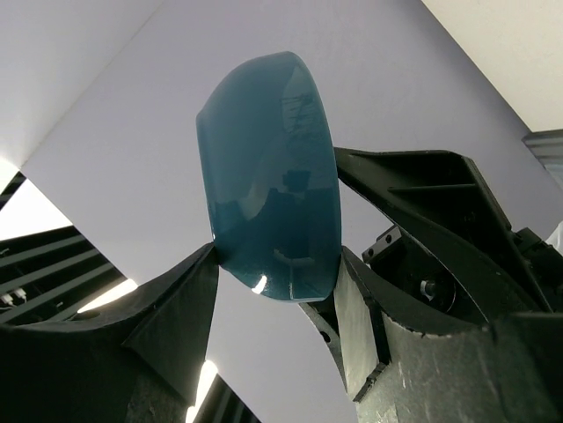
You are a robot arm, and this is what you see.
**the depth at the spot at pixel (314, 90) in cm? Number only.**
11.8

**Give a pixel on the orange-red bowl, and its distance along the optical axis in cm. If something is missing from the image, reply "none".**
none

